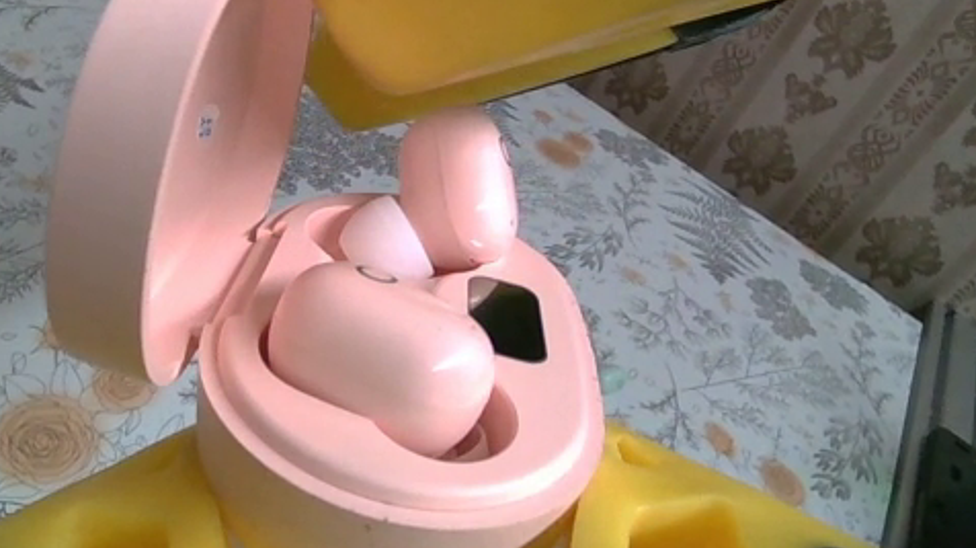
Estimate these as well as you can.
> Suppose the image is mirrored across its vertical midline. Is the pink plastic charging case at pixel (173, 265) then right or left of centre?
right
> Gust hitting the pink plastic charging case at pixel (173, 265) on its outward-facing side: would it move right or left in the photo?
right
